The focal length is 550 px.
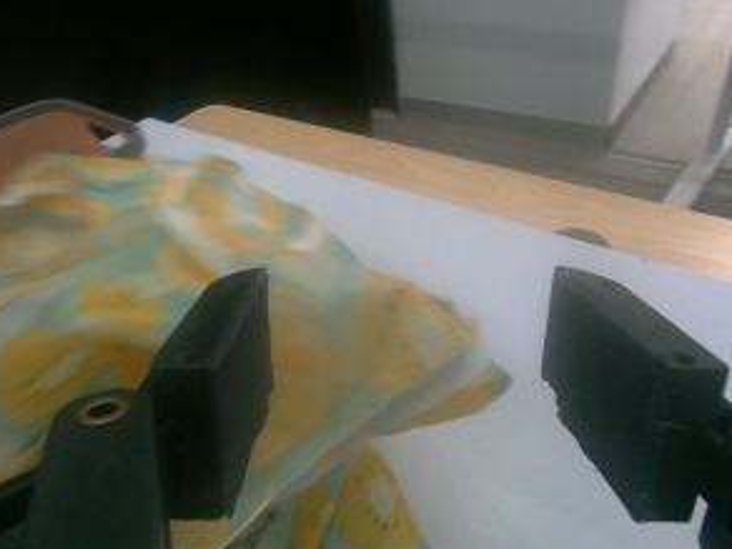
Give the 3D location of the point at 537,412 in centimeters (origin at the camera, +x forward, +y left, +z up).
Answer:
(29.3, -9.2, -7.4)

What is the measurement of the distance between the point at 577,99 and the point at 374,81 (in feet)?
2.091

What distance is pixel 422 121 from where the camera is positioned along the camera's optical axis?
185.3 cm

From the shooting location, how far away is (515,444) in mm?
279

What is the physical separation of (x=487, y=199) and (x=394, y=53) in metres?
1.489

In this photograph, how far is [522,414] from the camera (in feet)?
0.957

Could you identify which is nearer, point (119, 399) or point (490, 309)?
point (119, 399)

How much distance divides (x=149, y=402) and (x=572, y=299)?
6.7cm

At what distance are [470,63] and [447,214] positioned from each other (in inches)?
55.44

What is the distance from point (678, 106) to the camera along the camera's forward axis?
1.752 metres

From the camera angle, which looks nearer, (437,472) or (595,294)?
(595,294)

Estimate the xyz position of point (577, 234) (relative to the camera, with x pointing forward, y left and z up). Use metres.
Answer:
(0.428, -0.166, 0.031)

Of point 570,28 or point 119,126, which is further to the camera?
point 570,28

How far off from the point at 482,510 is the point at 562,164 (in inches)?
58.17

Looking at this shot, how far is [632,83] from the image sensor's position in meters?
1.670

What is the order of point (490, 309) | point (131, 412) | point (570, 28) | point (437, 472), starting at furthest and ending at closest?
point (570, 28), point (490, 309), point (437, 472), point (131, 412)

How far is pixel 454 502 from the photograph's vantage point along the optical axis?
0.261 metres

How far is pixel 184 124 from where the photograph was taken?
2.260 ft

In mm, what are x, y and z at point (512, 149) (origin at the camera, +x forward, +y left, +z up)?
(1665, -447, 381)

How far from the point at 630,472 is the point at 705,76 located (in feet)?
7.419

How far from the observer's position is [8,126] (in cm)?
53.1

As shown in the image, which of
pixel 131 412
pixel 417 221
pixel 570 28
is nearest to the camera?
pixel 131 412

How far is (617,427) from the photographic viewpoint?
3.13 inches
